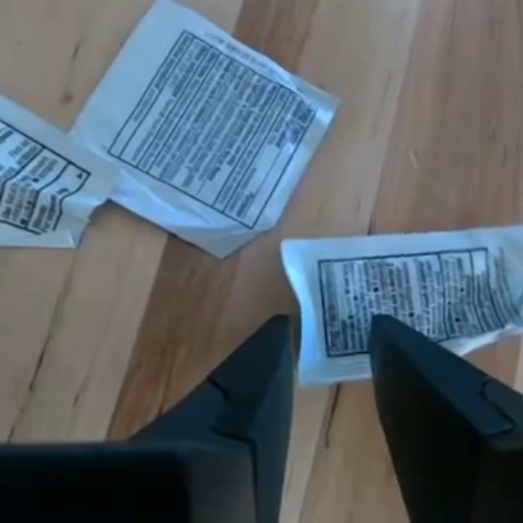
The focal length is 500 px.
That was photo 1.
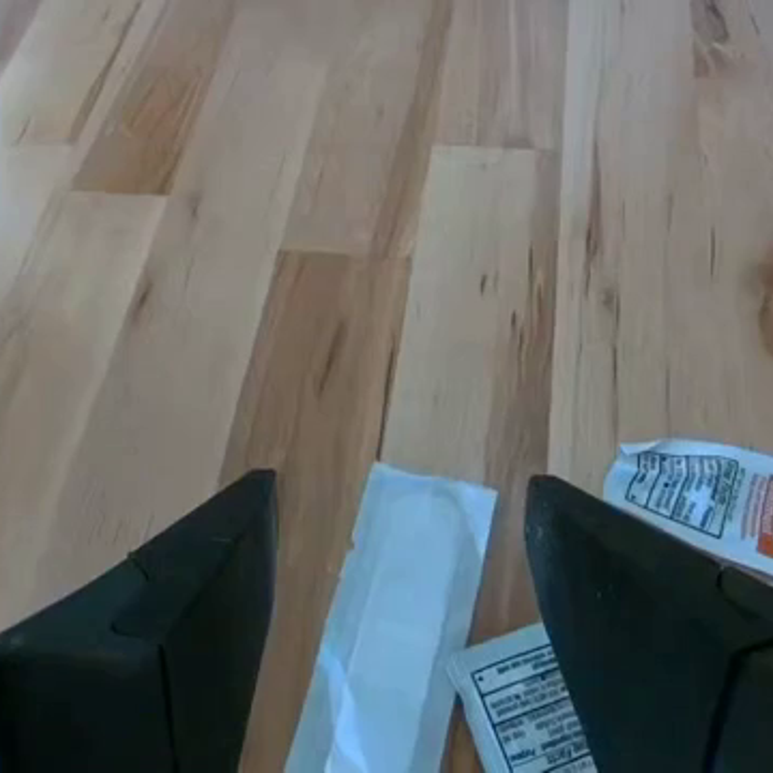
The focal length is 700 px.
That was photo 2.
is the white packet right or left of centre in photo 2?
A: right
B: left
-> A
